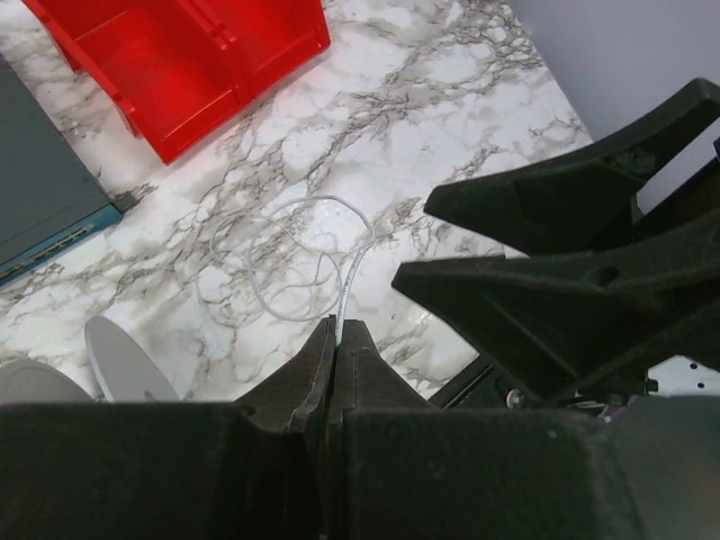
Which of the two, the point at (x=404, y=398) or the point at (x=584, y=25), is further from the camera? The point at (x=584, y=25)
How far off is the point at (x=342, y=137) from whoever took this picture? 54.3 centimetres
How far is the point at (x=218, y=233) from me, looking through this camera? 48.8 centimetres
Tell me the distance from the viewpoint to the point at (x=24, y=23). 45.6 centimetres
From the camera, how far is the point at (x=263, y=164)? 51.1 centimetres
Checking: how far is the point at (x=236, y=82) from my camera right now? 46.0 centimetres
